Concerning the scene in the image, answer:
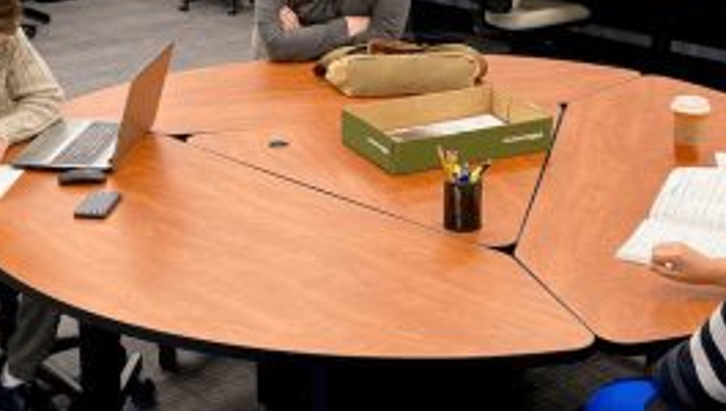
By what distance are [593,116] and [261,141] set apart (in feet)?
2.75

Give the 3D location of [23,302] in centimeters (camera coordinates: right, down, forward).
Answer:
(-79, 23, 264)

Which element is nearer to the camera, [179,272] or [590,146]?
[179,272]

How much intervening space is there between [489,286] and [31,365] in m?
1.27

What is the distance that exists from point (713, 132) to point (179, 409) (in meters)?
1.47

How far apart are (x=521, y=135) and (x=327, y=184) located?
1.55 ft

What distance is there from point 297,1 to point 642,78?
3.56 feet

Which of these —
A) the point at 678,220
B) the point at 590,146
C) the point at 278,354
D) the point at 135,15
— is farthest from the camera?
the point at 135,15

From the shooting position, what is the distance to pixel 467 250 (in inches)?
81.2

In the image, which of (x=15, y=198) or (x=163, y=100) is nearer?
(x=15, y=198)

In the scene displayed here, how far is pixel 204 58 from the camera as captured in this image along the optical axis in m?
6.27

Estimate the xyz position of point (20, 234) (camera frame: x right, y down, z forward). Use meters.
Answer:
(-0.65, 0.05, 2.13)

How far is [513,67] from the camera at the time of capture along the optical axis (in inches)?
129

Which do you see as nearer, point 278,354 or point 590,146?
point 278,354

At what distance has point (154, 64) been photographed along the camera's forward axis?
8.37ft

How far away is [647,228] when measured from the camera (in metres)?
2.14

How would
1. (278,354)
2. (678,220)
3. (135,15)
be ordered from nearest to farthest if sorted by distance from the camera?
1. (278,354)
2. (678,220)
3. (135,15)

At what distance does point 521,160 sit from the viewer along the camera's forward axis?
2.53 m

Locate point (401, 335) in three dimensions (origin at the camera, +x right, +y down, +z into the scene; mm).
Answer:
(58, 198, 1758)

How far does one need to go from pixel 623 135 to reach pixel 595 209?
0.51 meters

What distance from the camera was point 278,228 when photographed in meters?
2.15

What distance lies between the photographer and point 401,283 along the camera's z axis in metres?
1.93

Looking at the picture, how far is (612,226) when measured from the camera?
7.14 feet
